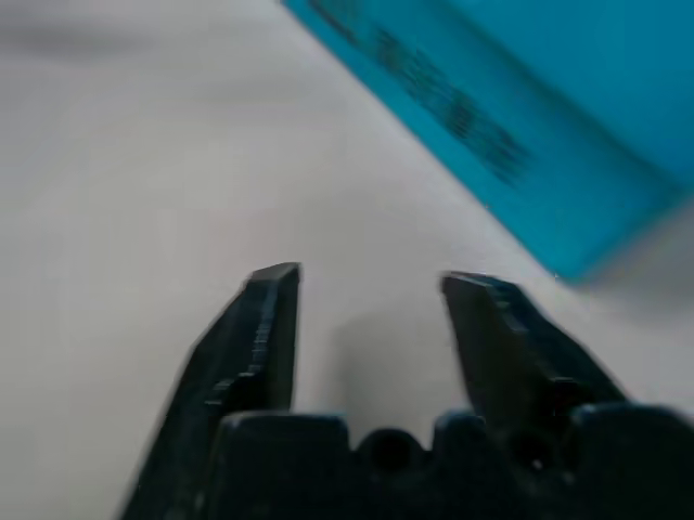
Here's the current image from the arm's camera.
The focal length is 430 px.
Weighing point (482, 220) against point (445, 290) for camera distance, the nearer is point (445, 290).
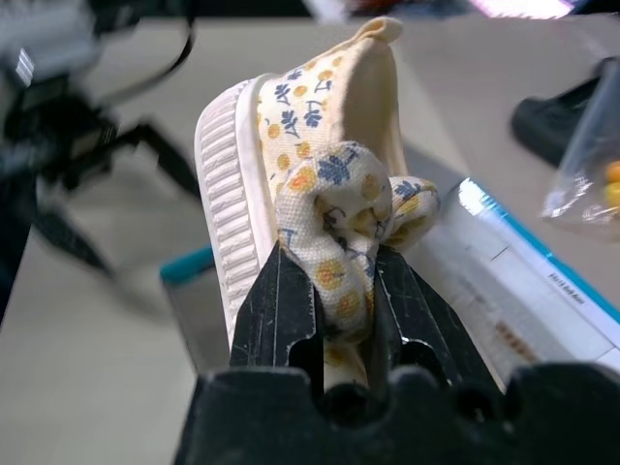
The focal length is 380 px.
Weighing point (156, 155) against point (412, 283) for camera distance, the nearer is point (412, 283).
